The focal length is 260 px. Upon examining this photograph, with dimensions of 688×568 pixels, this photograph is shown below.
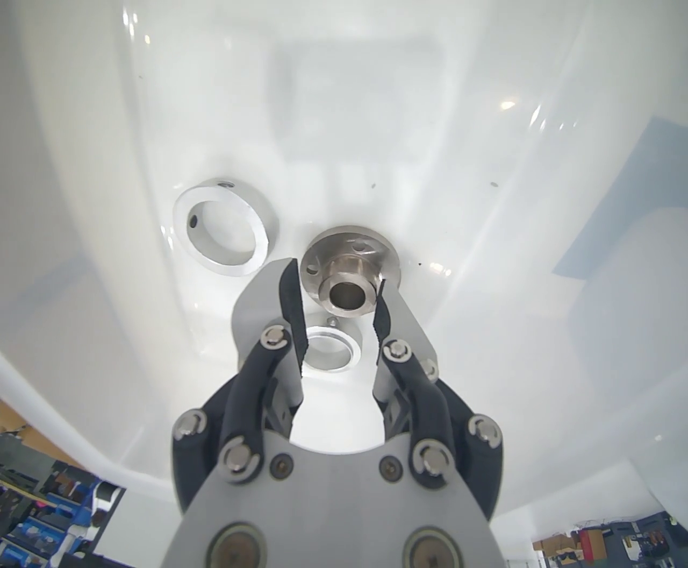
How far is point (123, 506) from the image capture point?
1.932 ft

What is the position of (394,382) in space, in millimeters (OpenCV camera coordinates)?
(19, 30, 81)

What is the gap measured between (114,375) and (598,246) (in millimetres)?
341

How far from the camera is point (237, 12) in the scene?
88 mm

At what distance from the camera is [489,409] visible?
0.734 feet

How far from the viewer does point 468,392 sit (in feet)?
0.687

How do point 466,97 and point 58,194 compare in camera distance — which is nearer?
point 466,97

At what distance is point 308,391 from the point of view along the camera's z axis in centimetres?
23.2

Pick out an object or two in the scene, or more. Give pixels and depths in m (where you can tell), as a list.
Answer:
- metal flanged hub [349,268]: 0.130 m
- silver collar ring [225,227]

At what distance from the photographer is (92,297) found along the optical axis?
0.174 metres

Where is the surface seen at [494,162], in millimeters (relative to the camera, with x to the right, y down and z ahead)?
(69, -54, 108)

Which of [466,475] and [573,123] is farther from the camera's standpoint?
[573,123]

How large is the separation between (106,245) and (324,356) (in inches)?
6.52

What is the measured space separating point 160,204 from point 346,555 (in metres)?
0.168

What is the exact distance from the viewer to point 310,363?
0.614ft

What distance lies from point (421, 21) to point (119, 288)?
23.5 cm

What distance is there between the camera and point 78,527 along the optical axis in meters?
2.189

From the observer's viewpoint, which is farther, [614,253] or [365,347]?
[365,347]
